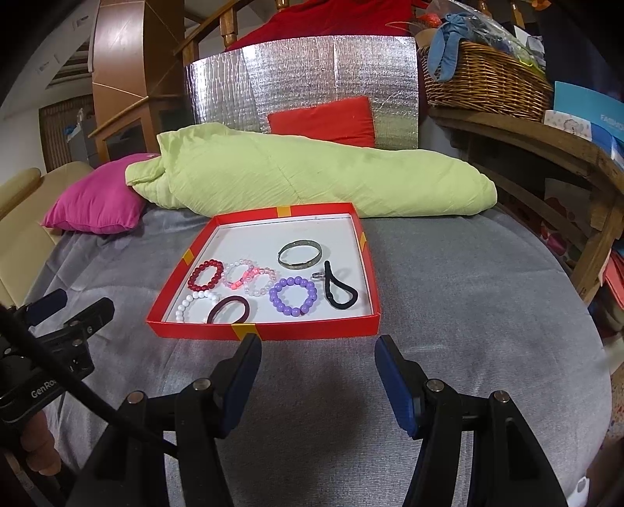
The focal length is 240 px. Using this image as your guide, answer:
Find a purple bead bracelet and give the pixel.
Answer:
[293,296]

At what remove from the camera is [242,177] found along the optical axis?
417 mm

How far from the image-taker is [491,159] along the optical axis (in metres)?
0.764

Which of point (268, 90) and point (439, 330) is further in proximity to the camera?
point (268, 90)

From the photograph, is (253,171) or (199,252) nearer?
(199,252)

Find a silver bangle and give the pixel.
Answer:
[299, 254]

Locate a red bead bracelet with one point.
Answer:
[205, 275]

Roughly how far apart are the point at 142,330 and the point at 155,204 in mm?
429

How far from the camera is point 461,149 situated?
823 millimetres

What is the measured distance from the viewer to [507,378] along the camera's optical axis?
162 millimetres

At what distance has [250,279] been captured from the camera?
305 mm

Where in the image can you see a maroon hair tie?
(229,309)

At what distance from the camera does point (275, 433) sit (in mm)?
161

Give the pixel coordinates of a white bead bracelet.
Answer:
(193, 306)

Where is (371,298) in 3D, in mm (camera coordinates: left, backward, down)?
(-61, -260, 25)

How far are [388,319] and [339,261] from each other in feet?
0.369

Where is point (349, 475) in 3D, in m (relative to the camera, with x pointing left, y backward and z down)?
(-0.025, -0.130, 0.149)

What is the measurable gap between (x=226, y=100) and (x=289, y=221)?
32.46 inches

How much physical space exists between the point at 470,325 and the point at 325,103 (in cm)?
95.4

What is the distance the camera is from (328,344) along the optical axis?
225mm

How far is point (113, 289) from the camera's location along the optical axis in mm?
328

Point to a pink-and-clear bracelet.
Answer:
(240, 275)

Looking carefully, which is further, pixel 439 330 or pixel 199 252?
pixel 199 252
